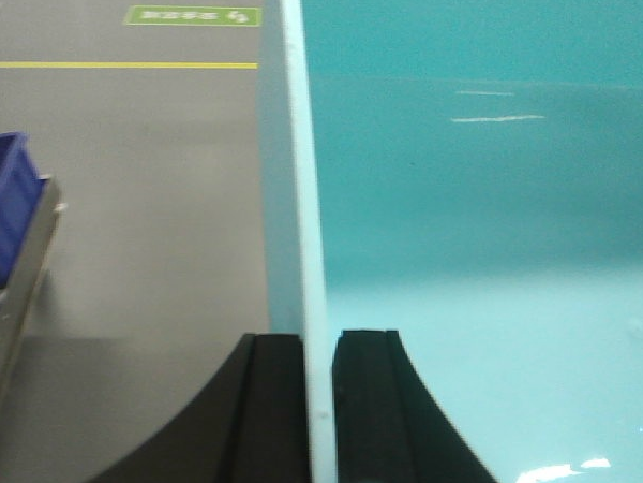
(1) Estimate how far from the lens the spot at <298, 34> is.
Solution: Estimated at 14.3 centimetres.
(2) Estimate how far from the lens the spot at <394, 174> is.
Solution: Estimated at 23.1 centimetres.
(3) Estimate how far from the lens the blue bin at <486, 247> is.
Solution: Estimated at 22.7 centimetres.
